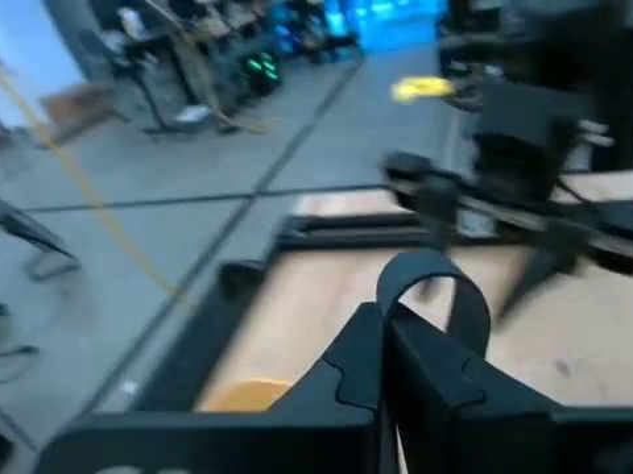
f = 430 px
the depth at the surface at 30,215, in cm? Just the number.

359.6

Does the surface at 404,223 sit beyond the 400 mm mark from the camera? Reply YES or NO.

YES

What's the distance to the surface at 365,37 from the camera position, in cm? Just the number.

481.5

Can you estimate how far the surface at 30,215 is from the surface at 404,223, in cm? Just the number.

384.9

